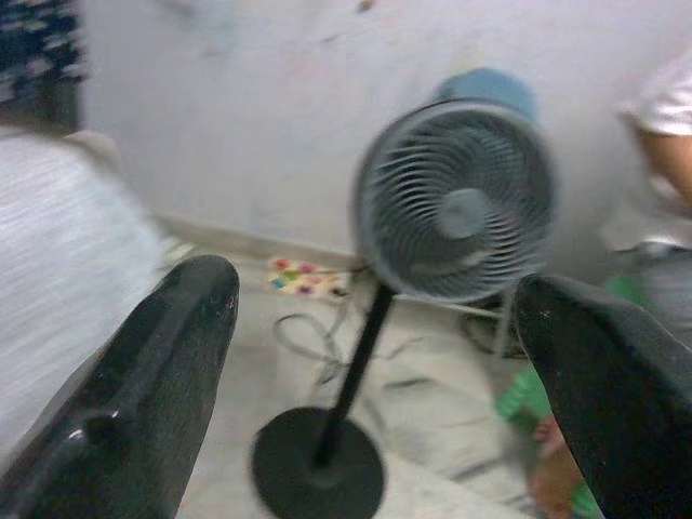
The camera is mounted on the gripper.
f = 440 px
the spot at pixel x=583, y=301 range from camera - 0.079 m
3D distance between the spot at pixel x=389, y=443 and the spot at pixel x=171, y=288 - 1.073 m
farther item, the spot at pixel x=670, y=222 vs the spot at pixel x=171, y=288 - the spot at pixel x=670, y=222
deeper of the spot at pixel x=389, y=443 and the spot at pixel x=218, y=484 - the spot at pixel x=389, y=443
